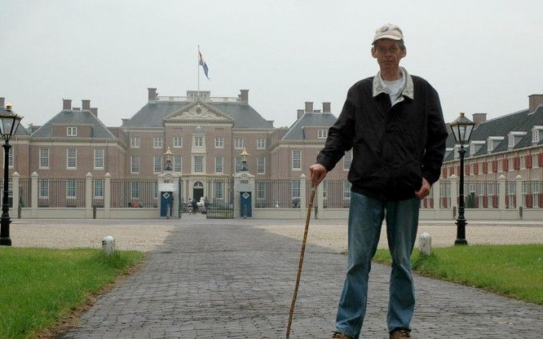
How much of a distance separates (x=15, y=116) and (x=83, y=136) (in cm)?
5978

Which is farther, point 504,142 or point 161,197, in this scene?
point 504,142

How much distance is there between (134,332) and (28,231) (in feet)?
70.7

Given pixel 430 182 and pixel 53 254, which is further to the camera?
pixel 53 254

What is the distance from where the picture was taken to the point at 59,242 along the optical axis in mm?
19679

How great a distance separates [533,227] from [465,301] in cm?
2361

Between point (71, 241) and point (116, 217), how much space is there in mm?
25822

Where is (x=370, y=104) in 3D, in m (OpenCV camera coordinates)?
(0.63, -0.41, 5.18)

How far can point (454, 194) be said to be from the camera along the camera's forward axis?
45.7 m

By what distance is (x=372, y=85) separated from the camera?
5216 millimetres

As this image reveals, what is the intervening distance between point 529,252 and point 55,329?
981 cm

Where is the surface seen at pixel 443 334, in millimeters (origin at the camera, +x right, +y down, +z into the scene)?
(1222, 1176, 5756)

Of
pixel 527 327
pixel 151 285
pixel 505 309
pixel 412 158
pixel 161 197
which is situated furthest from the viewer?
pixel 161 197

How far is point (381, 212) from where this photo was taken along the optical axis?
16.8 feet

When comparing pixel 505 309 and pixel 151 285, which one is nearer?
pixel 505 309

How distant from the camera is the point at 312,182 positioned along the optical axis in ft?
17.2

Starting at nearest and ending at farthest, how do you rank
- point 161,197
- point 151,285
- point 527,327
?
point 527,327
point 151,285
point 161,197

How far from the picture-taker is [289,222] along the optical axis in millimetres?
38933

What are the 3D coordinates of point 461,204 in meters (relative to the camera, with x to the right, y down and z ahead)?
(4.58, 0.84, 19.51)

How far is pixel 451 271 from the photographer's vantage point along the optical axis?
434 inches

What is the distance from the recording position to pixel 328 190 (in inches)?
2551

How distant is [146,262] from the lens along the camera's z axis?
13.7m

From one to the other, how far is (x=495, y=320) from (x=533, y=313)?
709mm
